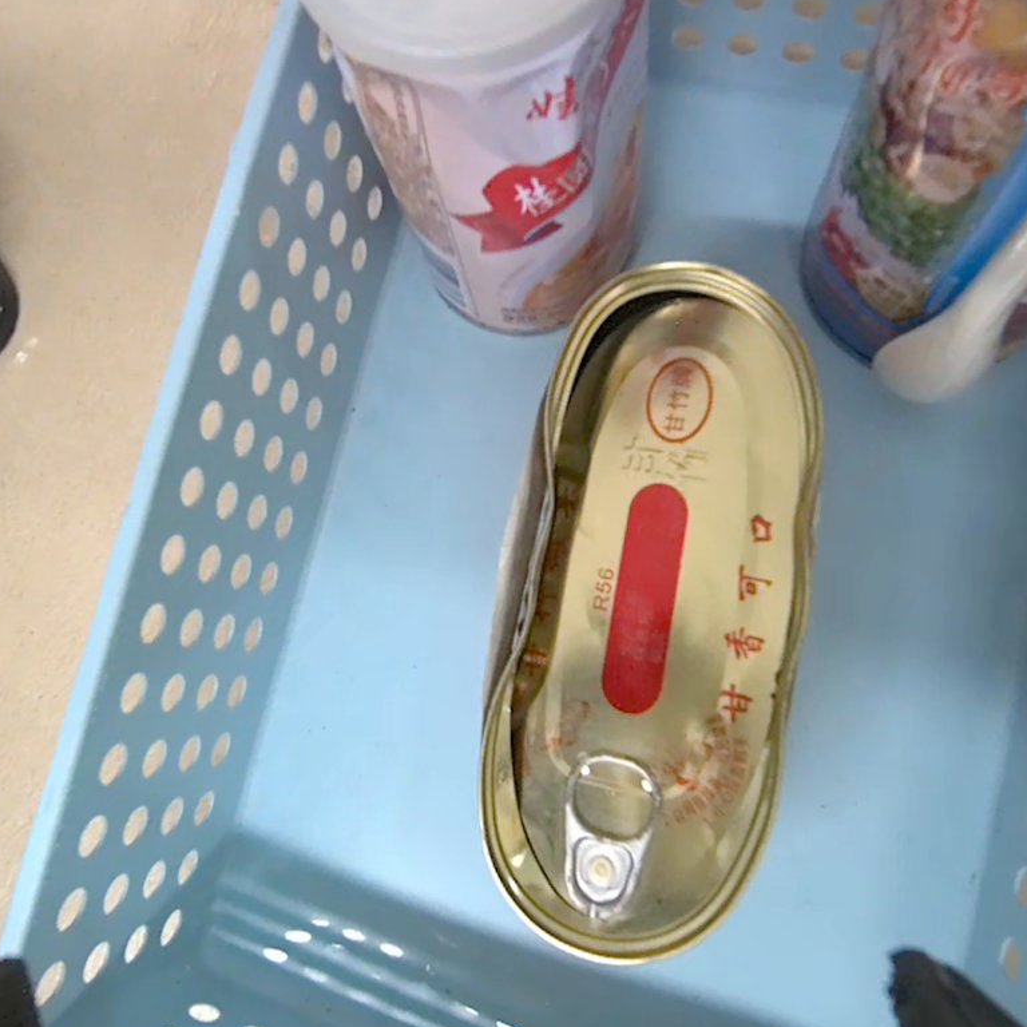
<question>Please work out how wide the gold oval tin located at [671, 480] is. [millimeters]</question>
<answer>Best guess: 70 mm.</answer>
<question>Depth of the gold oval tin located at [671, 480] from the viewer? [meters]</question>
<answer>0.216 m.</answer>
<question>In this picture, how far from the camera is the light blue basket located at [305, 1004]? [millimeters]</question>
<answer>The camera is 244 mm from the light blue basket located at [305, 1004].</answer>
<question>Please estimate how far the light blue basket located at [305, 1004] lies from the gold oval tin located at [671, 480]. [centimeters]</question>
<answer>They're about 16.3 cm apart.</answer>
